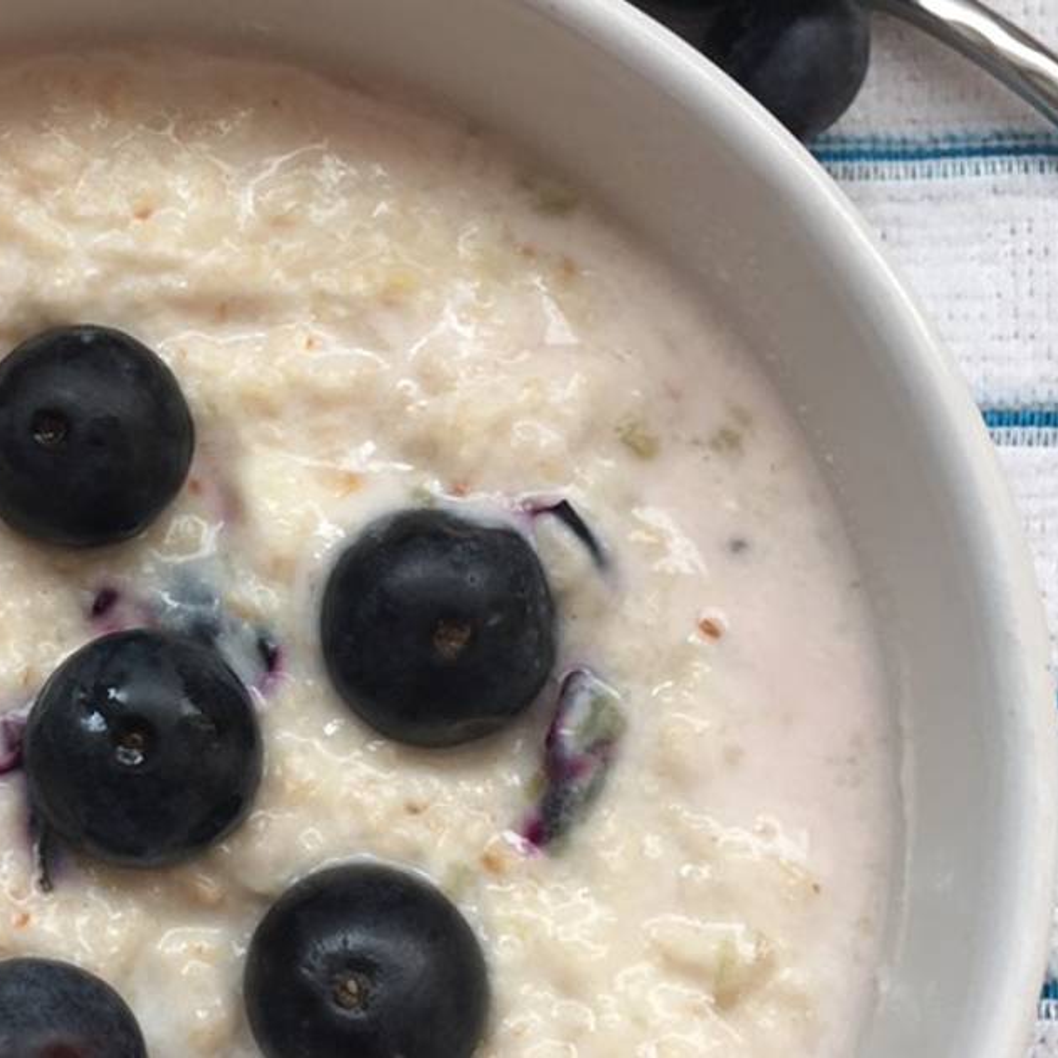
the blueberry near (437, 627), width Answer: 1.6cm.
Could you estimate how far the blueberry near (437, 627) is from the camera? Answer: 22.4cm.
